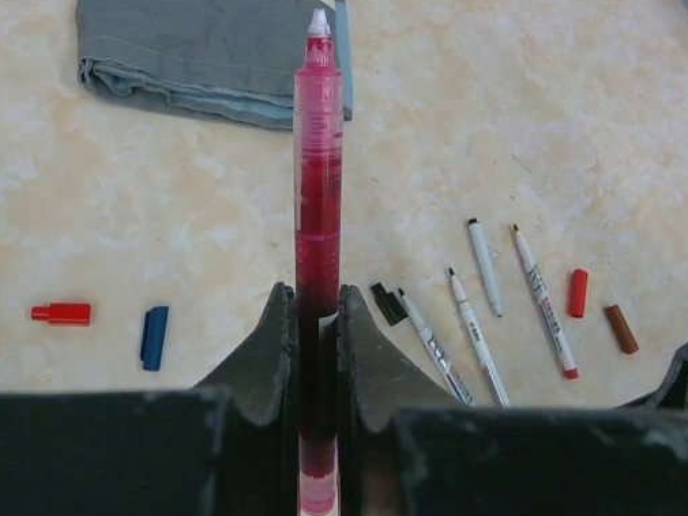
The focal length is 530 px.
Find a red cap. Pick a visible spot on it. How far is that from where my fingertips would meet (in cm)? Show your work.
Where the fingertips would meet: pixel (323, 299), depth ~ 14.9 cm
Red cap: pixel (581, 277), depth ~ 46.0 cm
Ahead = object depth - fingertip depth = 46.0 - 14.9 = 31.1 cm
Right of the fingertips ~ 22.5 cm
Down from the fingertips ~ 2.1 cm
Distance = sqrt(ahead**2 + right**2 + down**2) = sqrt(31.1**2 + 22.5**2 + 2.1**2) = 38.4 cm
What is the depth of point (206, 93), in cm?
40.5
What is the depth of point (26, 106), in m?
0.382
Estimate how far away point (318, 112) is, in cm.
9.8
